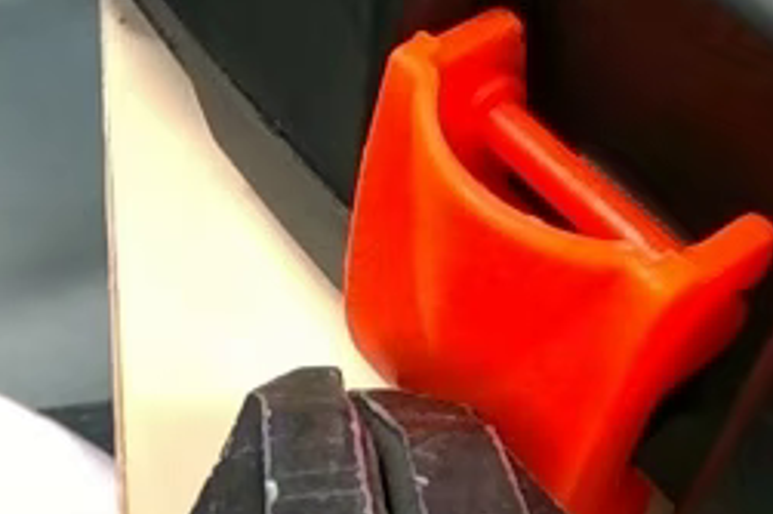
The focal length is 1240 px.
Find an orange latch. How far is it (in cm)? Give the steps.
Position in the image: (528, 281)
Opposite edges: (366, 132), (686, 378)
Apparent size = √((686 − 366)² + (378 − 132)²) = 404 px
True size ≈ 2.9 cm
Depth = focal length × true size ÷ apparent size = 1240 × 2.9 ÷ 404 = 8.9 cm
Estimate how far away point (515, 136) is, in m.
0.089
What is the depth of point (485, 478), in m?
0.077
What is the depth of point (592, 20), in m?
0.088
